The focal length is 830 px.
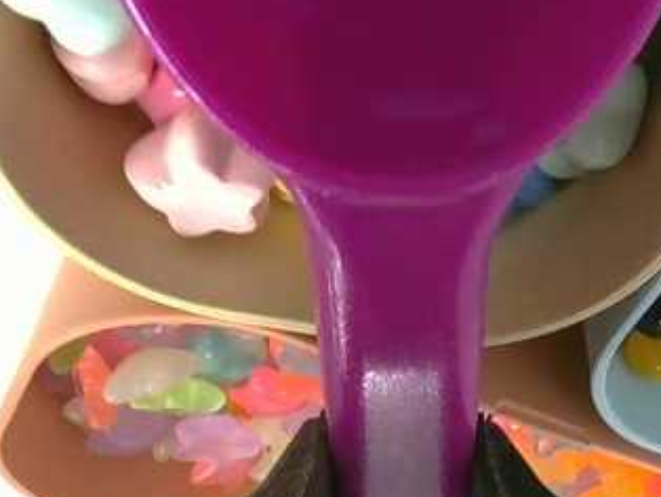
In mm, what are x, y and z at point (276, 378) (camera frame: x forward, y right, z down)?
(191, -12, 30)

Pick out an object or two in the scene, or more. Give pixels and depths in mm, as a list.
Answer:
- purple scoop (401,7): 86 mm

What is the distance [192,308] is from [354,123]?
0.062 meters

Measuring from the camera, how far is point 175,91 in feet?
0.431

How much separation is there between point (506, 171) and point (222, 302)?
2.65 inches

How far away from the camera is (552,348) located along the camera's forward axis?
0.577 feet

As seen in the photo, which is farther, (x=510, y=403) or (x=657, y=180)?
(x=510, y=403)

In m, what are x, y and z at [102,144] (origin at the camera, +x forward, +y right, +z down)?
(0.134, -0.035, -0.016)

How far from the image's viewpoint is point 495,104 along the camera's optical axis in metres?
0.084

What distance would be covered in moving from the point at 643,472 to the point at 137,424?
144 mm

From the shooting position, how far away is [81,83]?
12.9 centimetres

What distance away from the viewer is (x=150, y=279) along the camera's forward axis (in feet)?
0.443

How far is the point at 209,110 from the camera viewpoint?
83 millimetres

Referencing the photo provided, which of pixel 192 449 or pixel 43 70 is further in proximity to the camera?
pixel 192 449

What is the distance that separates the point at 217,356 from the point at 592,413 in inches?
3.28

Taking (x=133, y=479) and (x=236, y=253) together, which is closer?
(x=236, y=253)

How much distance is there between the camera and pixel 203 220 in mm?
136

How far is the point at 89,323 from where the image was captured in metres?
0.145
